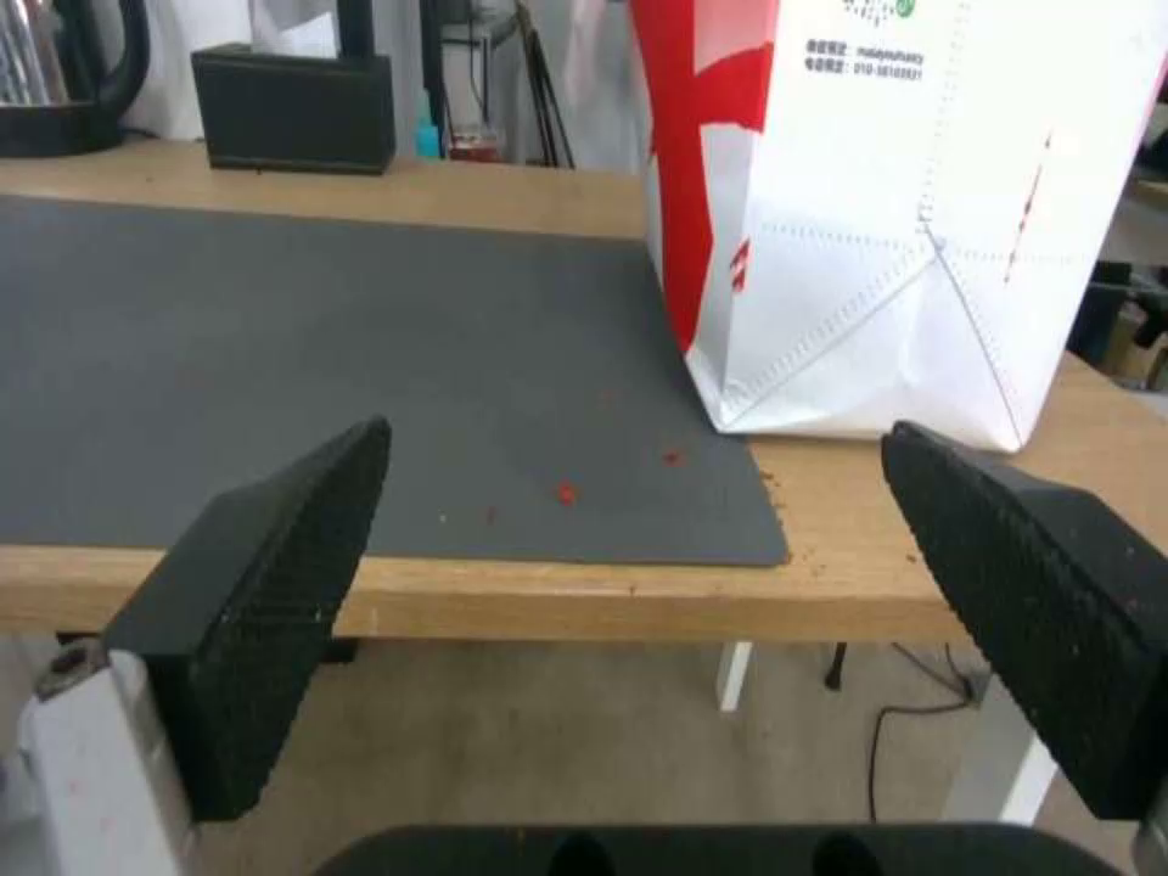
Give me the longest visible dimension of the black tissue box. Estimated 215 millimeters.
Seen from the camera, which is farther off, the black tissue box or the bag? I think the black tissue box.
